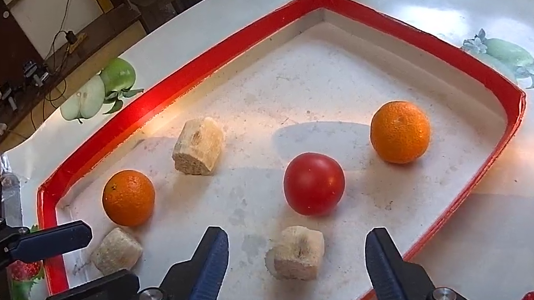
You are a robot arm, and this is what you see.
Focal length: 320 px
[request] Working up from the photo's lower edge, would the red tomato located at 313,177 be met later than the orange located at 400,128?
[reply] no
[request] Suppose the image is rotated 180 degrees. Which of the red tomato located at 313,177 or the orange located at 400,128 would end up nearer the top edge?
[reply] the red tomato
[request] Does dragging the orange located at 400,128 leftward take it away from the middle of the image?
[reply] no
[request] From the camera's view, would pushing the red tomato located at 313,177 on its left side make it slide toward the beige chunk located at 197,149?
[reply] no
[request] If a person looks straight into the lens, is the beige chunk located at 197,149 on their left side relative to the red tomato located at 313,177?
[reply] no
